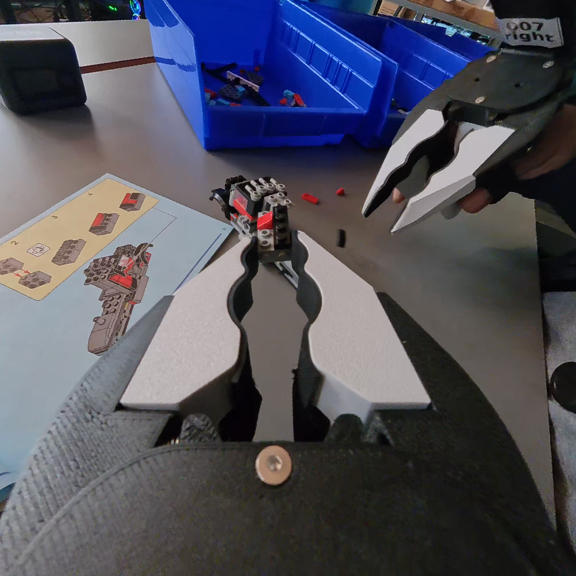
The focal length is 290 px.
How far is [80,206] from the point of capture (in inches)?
8.54

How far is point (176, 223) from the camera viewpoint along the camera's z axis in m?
0.232

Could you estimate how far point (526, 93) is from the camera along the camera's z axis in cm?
20.1

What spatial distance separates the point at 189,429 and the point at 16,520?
0.094 feet

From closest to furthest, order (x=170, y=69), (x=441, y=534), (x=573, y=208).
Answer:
(x=441, y=534), (x=573, y=208), (x=170, y=69)

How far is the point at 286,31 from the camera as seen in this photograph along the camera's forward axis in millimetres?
427

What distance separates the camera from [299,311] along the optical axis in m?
0.215

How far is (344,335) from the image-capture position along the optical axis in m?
0.082

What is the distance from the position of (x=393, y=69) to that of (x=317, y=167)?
0.130 meters

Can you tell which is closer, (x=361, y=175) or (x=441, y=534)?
(x=441, y=534)

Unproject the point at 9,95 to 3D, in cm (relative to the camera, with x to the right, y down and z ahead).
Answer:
(-26.2, -18.1, 24.6)

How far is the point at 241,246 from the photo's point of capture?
118 mm

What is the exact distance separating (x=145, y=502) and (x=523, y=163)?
12.65 inches

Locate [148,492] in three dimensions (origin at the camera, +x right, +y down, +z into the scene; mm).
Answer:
(-23, 33, 48)

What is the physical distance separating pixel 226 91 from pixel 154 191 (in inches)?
9.62

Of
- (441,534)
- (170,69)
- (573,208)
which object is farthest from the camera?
(170,69)

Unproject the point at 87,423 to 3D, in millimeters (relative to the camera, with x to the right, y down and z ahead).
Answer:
(-42, 28, 60)

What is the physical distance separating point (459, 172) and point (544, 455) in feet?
0.620

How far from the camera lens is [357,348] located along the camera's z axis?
0.079m

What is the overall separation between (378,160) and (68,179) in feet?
1.173

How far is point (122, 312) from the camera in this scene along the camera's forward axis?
6.98 inches

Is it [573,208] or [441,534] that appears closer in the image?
[441,534]

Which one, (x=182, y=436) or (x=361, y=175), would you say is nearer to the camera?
(x=182, y=436)
